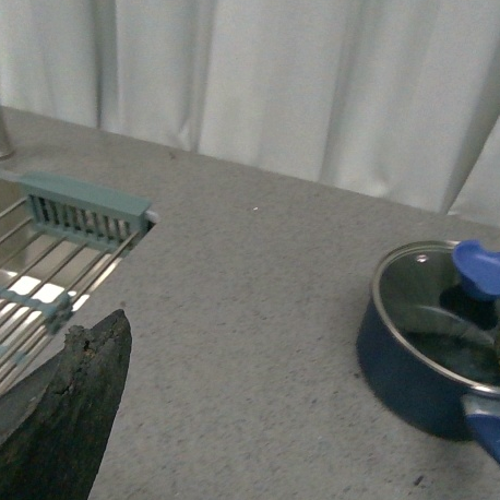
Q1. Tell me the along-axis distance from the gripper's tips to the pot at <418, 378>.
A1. It's 15.8 centimetres.

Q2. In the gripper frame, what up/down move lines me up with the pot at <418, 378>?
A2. It's 18.4 centimetres down in the gripper's frame.

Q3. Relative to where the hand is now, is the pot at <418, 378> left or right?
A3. Right, I think.

